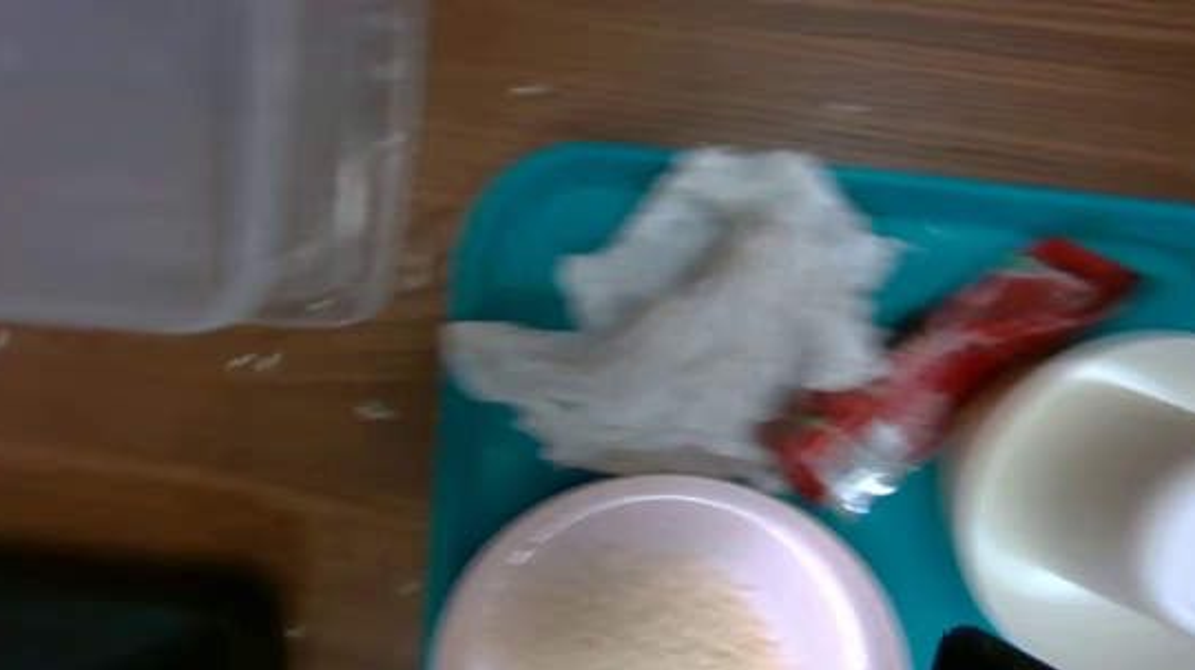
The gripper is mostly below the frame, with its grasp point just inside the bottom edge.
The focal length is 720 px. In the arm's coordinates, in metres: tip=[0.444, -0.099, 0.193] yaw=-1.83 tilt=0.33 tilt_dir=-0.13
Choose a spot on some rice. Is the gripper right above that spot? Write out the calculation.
Rice: pixel (640, 655)
Where the gripper would land: (609, 431)
Gap right in the image ~ 0.013 m
Gap up in the image ~ -0.095 m
Image right, in the arm's axes = (cos(yaw), sin(yaw)) = (cos(-1.83), sin(-1.83)) = (-0.256, -0.967)
Image up, in the arm's axes = (-sin(yaw), cos(yaw)) = (0.967, -0.256)
Move = gap right * image right + gap up * image up = 0.013 * (-0.256, -0.967) + (-0.095) * (0.967, -0.256) = (-0.095, 0.012) m
Goal = tip + move = (0.444, -0.099) + (-0.095, 0.012) = (0.349, -0.087) m
Distance to move = sqrt((-0.095)**2 + 0.012**2) = 0.096 m
Lined up (within 0.02 m)? 0.096 >= 0.02, so no
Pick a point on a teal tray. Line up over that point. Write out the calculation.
Teal tray: pixel (552, 211)
Where the gripper would land: (609, 431)
Gap right in the image ~ -0.023 m
Gap up in the image ~ 0.083 m
Image right, in the arm's axes = (cos(yaw), sin(yaw)) = (cos(-1.83), sin(-1.83)) = (-0.256, -0.967)
Image up, in the arm's axes = (-sin(yaw), cos(yaw)) = (0.967, -0.256)
Move = gap right * image right + gap up * image up = -0.023 * (-0.256, -0.967) + 0.083 * (0.967, -0.256) = (0.086, 0.001) m
Goal = tip + move = (0.444, -0.099) + (0.086, 0.001) = (0.530, -0.098) m
Distance to move = sqrt(0.086**2 + 0.001**2) = 0.086 m
Lined up already (within 0.02 m)? 0.086 >= 0.02, so no
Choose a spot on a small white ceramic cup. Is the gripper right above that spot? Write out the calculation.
Small white ceramic cup: pixel (1160, 507)
Where the gripper would land: (609, 431)
Gap right in the image ~ 0.158 m
Gap up in the image ~ -0.009 m
Image right, in the arm's axes = (cos(yaw), sin(yaw)) = (cos(-1.83), sin(-1.83)) = (-0.256, -0.967)
Image up, in the arm's axes = (-sin(yaw), cos(yaw)) = (0.967, -0.256)
Move = gap right * image right + gap up * image up = 0.158 * (-0.256, -0.967) + (-0.009) * (0.967, -0.256) = (-0.049, -0.150) m
Goal = tip + move = (0.444, -0.099) + (-0.049, -0.150) = (0.395, -0.249) m
Distance to move = sqrt((-0.049)**2 + (-0.150)**2) = 0.158 m
Lined up (within 0.02 m)? 0.158 >= 0.02, so no
